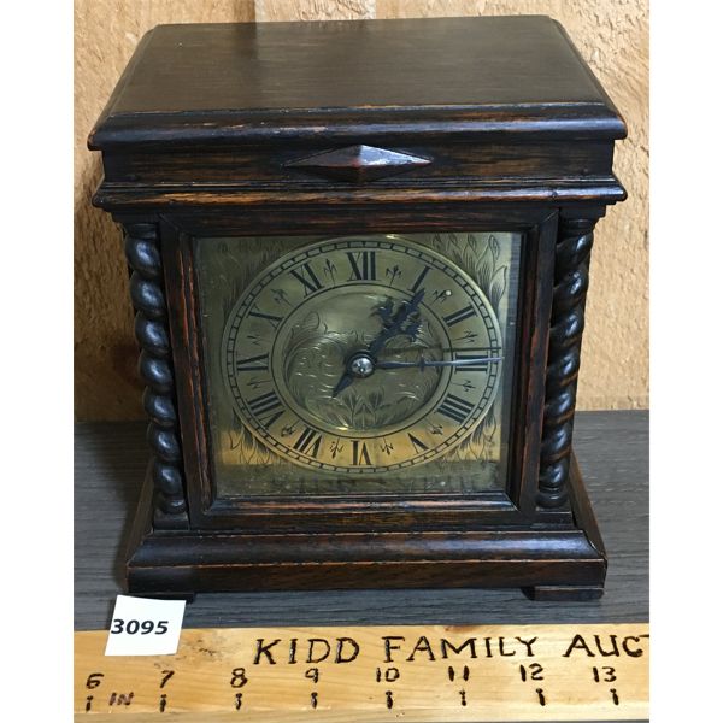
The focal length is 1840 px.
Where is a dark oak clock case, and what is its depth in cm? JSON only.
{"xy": [345, 181], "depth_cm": 59.3}
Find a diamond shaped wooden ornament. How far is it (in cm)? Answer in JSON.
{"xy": [358, 163], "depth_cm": 58.5}
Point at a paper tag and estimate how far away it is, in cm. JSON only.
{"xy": [145, 627], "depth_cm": 65.9}
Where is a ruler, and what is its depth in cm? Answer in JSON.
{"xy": [369, 676], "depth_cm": 63.7}
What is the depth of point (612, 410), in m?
0.787
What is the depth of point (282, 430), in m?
0.650
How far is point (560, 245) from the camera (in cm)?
61.0
